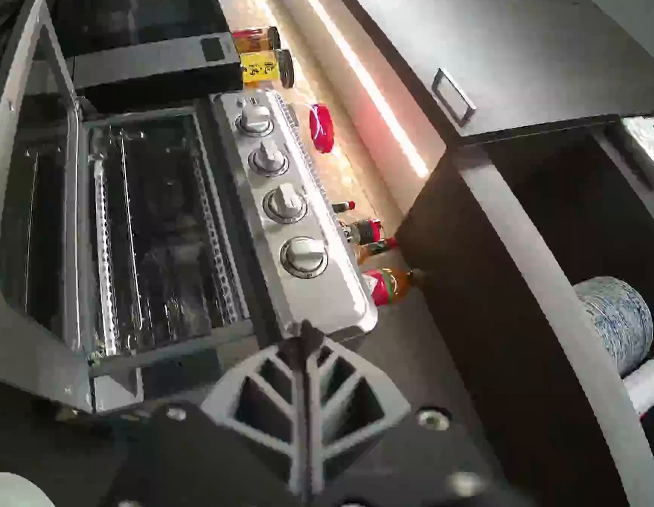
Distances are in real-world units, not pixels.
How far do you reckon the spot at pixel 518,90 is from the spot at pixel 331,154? Around 47 cm
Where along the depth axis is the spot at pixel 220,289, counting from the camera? Around 38 cm
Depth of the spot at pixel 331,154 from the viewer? Around 97 cm
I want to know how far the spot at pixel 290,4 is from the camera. Around 122 cm
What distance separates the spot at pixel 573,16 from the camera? Around 90 cm
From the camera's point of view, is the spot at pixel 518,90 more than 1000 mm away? No
